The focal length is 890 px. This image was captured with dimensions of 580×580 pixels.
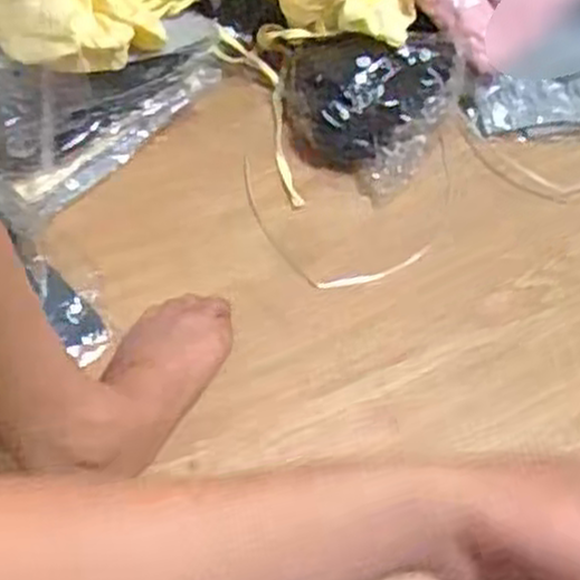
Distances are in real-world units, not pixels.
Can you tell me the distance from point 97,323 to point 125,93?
217mm

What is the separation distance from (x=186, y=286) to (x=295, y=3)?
0.290 m

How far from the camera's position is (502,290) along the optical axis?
2.583 feet

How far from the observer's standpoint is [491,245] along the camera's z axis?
802 millimetres

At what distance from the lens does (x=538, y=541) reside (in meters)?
0.366

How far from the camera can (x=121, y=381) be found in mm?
640

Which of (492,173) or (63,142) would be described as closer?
(63,142)

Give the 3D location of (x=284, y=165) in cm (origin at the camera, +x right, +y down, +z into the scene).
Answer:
(-0.5, -11.8, 84.2)

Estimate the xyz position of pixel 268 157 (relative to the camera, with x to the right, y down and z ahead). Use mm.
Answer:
(-21, -129, 852)

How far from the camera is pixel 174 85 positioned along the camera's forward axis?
33.11 inches

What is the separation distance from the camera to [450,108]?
0.873m

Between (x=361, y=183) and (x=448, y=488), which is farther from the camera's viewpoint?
(x=361, y=183)

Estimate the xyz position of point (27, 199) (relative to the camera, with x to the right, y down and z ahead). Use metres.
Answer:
(-0.230, -0.079, 0.768)

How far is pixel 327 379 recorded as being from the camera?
74.0 cm

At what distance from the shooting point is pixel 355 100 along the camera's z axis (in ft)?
2.649

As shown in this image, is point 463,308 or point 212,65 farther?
point 212,65

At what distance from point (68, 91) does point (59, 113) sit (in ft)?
0.071

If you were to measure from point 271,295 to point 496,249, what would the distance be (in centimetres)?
20.7

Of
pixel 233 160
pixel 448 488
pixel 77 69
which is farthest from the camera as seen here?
pixel 233 160

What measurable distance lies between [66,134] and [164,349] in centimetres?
24.6

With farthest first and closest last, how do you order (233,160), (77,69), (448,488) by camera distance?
(233,160) > (77,69) > (448,488)

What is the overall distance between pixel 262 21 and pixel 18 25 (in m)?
0.247

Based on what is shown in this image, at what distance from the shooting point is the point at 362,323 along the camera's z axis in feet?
2.505
